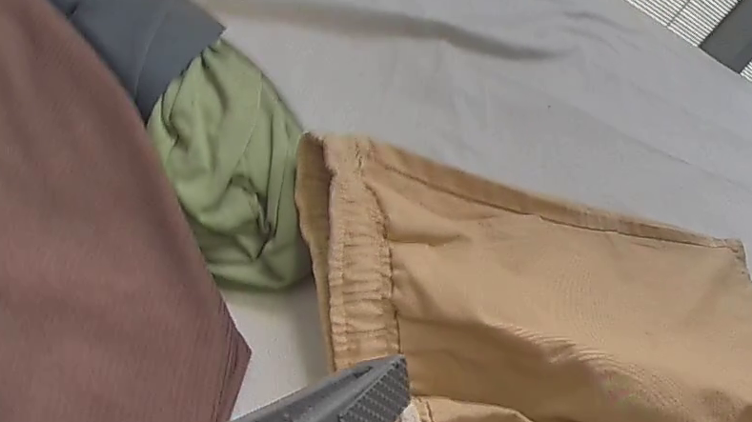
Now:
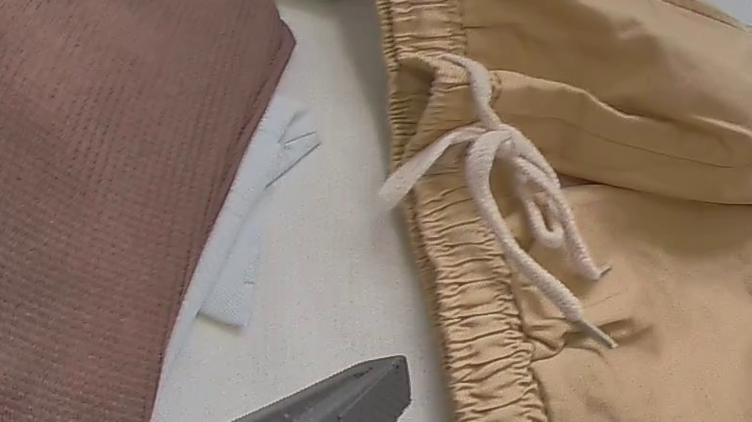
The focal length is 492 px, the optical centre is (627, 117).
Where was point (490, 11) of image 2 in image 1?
[424, 339]
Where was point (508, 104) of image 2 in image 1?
out of view
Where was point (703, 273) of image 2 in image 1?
out of view
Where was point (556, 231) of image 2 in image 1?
out of view
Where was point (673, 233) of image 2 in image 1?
out of view
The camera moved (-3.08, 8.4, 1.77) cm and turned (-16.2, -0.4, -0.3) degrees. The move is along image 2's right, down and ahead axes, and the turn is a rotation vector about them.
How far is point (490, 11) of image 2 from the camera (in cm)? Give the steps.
In image 1: (424, 339)
Lens distortion: too large to triangulate
Depth by eye ≈ 20.2 cm
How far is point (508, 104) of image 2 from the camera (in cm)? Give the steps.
In image 1: out of view, so can't triangulate
Depth by eye ≈ 19.6 cm
